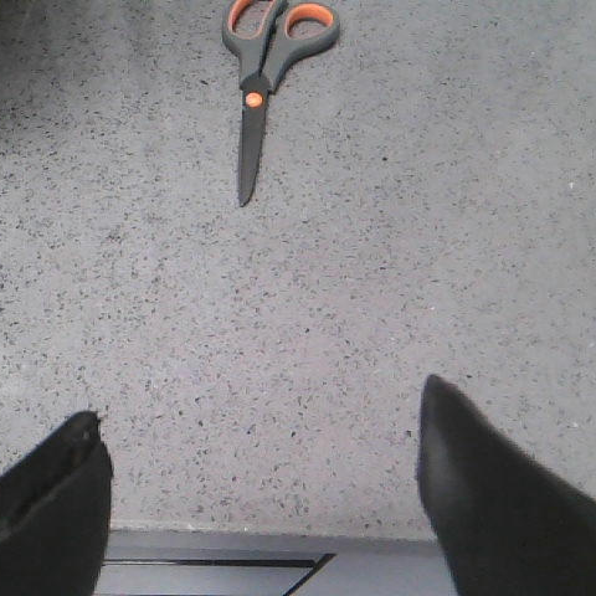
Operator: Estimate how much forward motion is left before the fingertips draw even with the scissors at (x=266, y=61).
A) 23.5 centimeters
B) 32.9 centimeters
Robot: B)
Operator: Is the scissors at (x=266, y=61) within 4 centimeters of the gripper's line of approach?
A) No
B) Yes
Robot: A)
